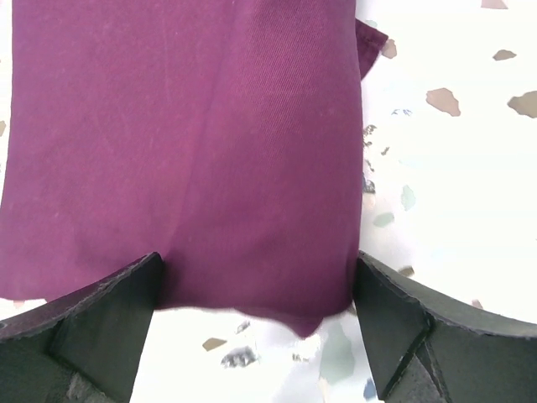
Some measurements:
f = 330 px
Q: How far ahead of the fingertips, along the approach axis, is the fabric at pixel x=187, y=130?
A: The fabric is 0.048 metres ahead.
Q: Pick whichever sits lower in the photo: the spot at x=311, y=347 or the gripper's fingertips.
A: In the photo, the spot at x=311, y=347 appears lower than the gripper's fingertips.
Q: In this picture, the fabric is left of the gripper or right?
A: The answer is left.
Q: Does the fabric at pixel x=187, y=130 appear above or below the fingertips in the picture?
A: The fabric at pixel x=187, y=130 appears above the fingertips in the picture.
